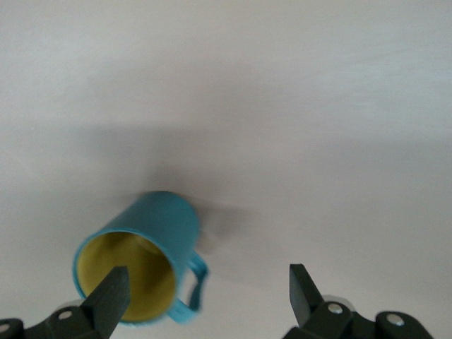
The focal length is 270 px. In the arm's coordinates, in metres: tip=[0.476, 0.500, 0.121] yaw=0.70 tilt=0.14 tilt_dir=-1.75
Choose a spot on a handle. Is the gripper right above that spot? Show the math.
Handle: at (182, 313)
Going straight down, the gripper lands at: (229, 204)
Gap right in the picture ≈ -0.035 m
Gap up in the picture ≈ -0.079 m
Picture right, in the arm's axes = (cos(yaw), sin(yaw)) = (cos(0.70), sin(0.70)) = (0.765, 0.644)
Picture up, in the arm's axes = (-sin(yaw), cos(yaw)) = (-0.644, 0.765)
Move = gap right · picture right + gap up · picture up = -0.035 · (0.765, 0.644) + (-0.079) · (-0.644, 0.765) = (0.024, -0.083) m
Target = tip + move = (0.476, 0.500) + (0.024, -0.083) = (0.500, 0.417) m
Distance to move = √(0.024² + (-0.083)²) = 0.086 m
Lined up (within 0.02 m)? 0.086 ≥ 0.02, so no
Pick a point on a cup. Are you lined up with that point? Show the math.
Cup: at (151, 238)
Going straight down, the gripper lands at: (229, 204)
Gap right in the picture ≈ -0.045 m
Gap up in the picture ≈ 0.007 m (as if seen from straight overhead; perspective puts the point's pixel below the landing spot)
Picture right, in the arm's axes = (cos(yaw), sin(yaw)) = (cos(0.70), sin(0.70)) = (0.765, 0.644)
Picture up, in the arm's axes = (-sin(yaw), cos(yaw)) = (-0.644, 0.765)
Move = gap right · picture right + gap up · picture up = -0.045 · (0.765, 0.644) + 0.007 · (-0.644, 0.765) = (-0.039, -0.024) m
Target = tip + move = (0.476, 0.500) + (-0.039, -0.024) = (0.437, 0.476) m
Distance to move = √((-0.039)² + (-0.024)²) = 0.046 m
Lined up (within 0.02 m)? 0.046 ≥ 0.02, so no
